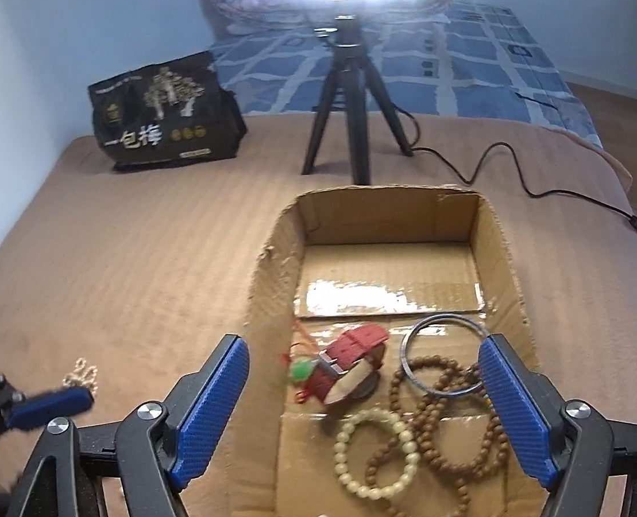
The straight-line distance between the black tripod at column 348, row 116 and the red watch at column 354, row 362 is 217 millimeters.
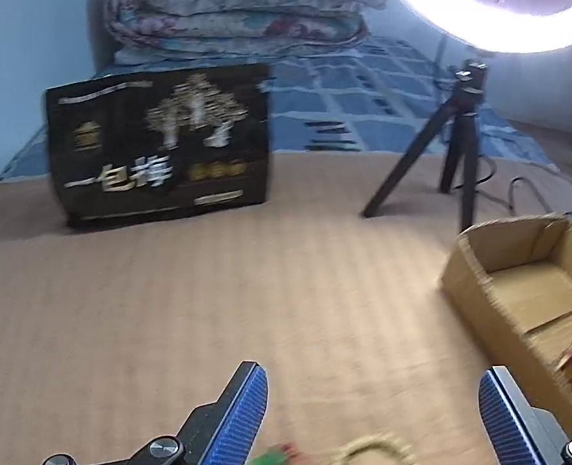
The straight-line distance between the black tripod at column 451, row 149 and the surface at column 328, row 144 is 214 millimeters.
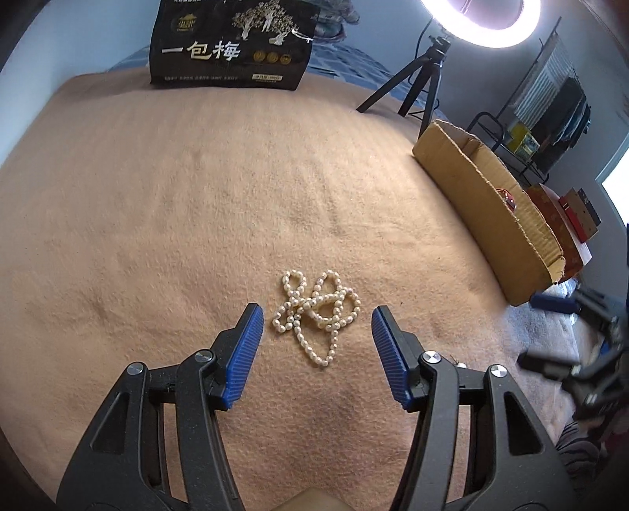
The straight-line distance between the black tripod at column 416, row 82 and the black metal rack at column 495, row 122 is 1658 millimeters.
